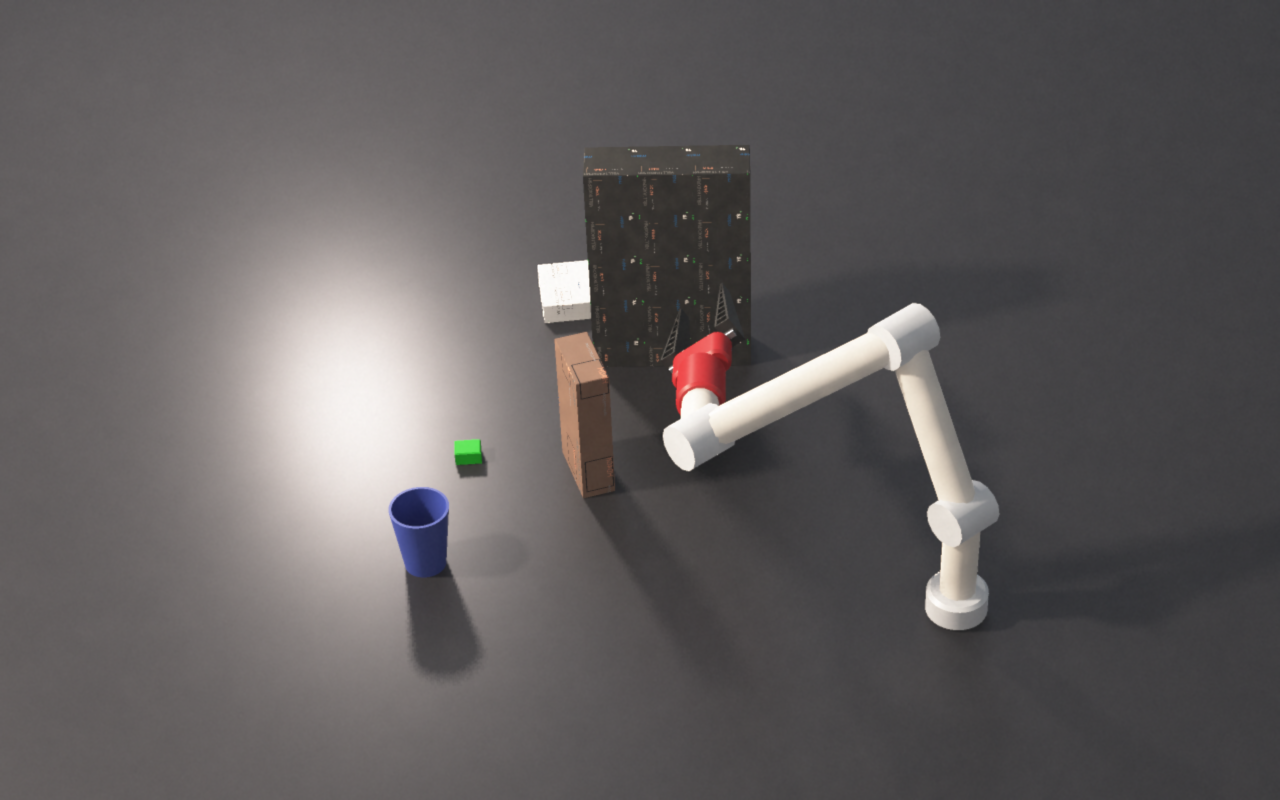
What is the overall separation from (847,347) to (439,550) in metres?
0.54

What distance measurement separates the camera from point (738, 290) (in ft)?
9.64

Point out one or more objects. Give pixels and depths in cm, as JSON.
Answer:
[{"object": "block", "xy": [468, 452], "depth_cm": 288.0}]

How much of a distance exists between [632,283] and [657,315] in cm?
5.8

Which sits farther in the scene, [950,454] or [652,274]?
[652,274]

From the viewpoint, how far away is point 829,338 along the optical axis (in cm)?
305.0

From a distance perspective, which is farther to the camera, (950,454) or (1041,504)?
(1041,504)

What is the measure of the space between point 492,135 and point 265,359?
55.4cm

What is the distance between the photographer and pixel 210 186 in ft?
10.98

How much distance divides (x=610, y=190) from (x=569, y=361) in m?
0.23

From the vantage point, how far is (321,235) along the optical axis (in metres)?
3.25

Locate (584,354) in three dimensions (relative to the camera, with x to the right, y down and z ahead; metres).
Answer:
(-0.063, -0.052, 2.765)

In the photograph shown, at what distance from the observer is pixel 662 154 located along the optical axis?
2860 millimetres

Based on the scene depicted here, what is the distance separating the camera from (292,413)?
9.755ft

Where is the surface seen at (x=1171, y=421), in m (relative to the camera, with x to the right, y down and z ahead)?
(0.639, 0.026, 2.909)

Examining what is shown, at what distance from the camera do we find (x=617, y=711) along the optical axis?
8.476 feet

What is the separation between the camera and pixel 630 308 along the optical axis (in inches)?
116.52
